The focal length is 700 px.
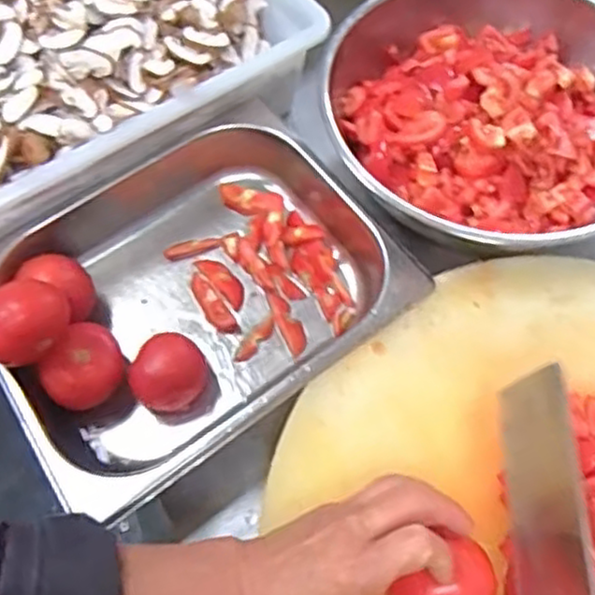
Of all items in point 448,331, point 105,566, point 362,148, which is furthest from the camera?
point 362,148

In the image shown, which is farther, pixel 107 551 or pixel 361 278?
pixel 361 278

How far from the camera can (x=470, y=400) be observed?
546 millimetres

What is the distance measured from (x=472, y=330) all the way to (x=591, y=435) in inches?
4.37

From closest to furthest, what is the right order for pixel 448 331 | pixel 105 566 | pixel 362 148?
pixel 105 566, pixel 448 331, pixel 362 148

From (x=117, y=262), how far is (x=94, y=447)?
189 mm

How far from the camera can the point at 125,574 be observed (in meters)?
0.42

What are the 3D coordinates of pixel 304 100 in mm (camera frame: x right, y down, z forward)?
(7, -211, 729)

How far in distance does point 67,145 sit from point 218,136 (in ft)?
0.46

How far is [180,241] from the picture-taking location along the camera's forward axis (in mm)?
682

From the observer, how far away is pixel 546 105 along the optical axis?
632 millimetres

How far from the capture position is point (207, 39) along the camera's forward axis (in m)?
0.64

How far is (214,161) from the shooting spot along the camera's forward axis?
0.68 m

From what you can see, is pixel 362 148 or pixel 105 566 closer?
pixel 105 566

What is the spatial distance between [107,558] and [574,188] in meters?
0.47

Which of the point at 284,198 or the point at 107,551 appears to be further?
the point at 284,198

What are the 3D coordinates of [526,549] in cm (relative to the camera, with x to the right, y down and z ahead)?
(13.4, 14.5, 43.9)

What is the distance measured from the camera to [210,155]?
675mm

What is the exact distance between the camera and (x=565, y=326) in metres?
0.57

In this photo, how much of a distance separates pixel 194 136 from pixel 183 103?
62mm

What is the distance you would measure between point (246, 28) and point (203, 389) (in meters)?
0.36

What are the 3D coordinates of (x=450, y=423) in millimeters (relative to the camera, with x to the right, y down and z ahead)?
(113, 90, 539)

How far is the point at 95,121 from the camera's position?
602mm
